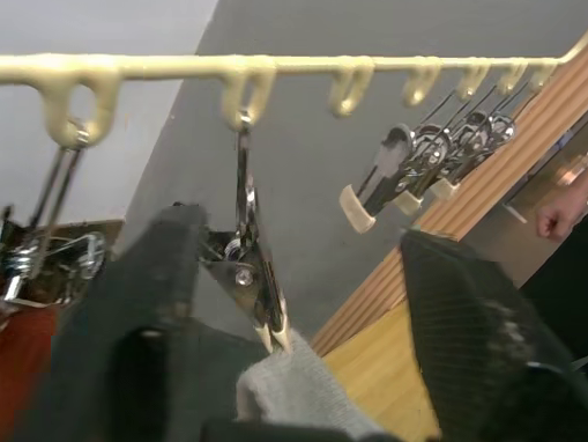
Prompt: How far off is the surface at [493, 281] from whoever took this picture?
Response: Around 0.08 meters.

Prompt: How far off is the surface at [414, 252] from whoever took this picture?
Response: Around 0.10 meters.

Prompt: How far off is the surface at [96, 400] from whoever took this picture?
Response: Around 0.06 meters.

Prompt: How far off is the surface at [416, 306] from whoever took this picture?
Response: Around 0.10 meters.

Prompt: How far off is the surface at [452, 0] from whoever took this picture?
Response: Around 0.62 meters.

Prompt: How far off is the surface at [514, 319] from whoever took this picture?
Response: Around 0.07 meters.

